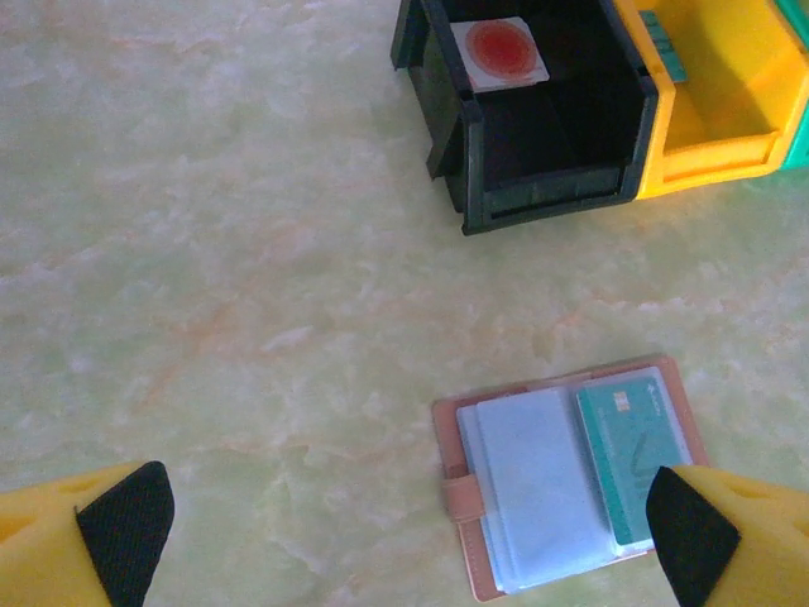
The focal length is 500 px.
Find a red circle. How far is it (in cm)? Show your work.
Location: (501, 49)
Opposite edges: (470, 50), (534, 50)
Apparent size = 534 - 470 = 64 px
Real size ~ 4.9 cm
Depth = focal length * real size / apparent size = 500 * 4.9 / 64 = 38.3 cm
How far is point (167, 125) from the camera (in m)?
0.312
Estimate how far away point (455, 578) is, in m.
0.260
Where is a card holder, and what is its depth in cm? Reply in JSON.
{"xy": [462, 486], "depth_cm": 26.2}
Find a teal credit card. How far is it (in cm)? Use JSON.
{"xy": [630, 420], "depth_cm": 29.1}
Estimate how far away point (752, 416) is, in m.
0.317
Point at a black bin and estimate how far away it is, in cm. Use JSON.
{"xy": [558, 146], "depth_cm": 35.1}
